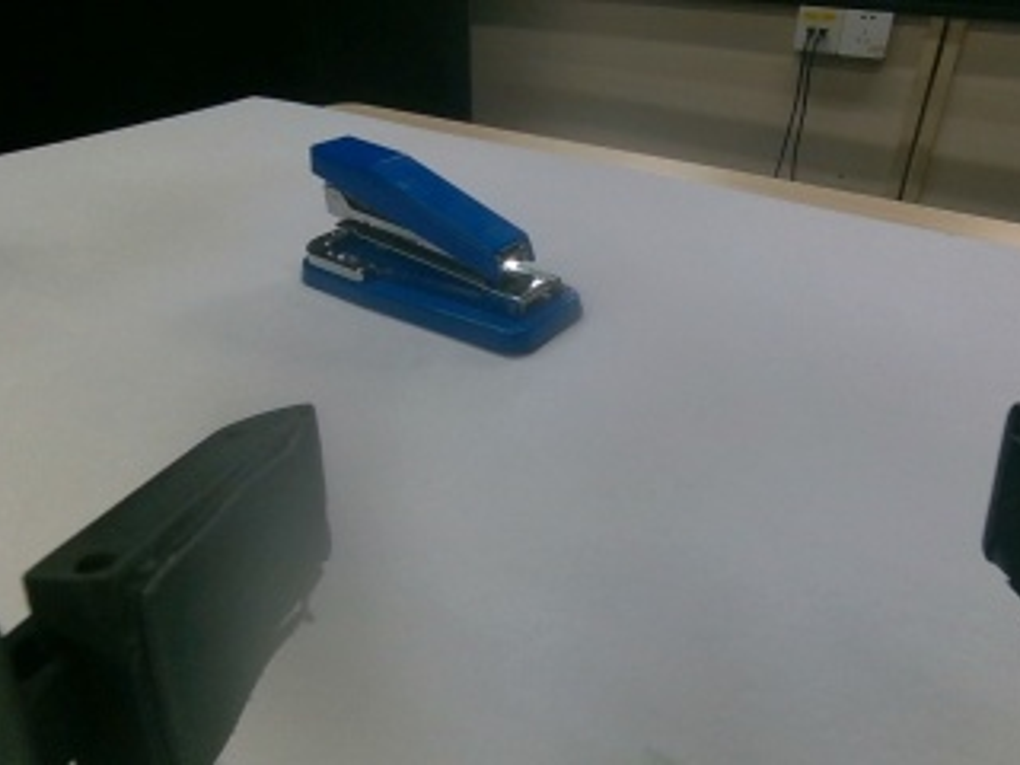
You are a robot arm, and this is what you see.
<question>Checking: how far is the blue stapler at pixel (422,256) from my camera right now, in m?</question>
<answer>0.294 m.</answer>
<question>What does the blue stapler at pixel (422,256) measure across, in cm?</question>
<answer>5.7 cm.</answer>
